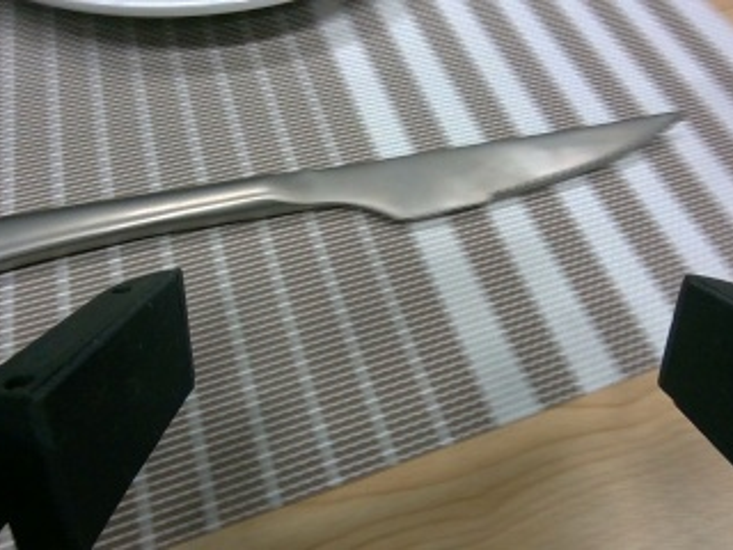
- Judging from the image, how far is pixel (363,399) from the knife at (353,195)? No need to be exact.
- Roughly 0.05 metres.
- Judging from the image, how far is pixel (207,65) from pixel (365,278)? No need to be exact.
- Roughly 0.09 metres.
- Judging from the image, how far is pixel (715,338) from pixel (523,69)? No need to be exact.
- Roughly 0.12 metres.
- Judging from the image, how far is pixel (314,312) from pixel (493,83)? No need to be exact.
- Roughly 0.10 metres.
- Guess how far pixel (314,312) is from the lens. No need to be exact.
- It's about 0.12 metres away.
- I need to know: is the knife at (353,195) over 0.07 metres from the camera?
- Yes.
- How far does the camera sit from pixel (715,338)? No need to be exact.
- 0.07 metres, roughly.
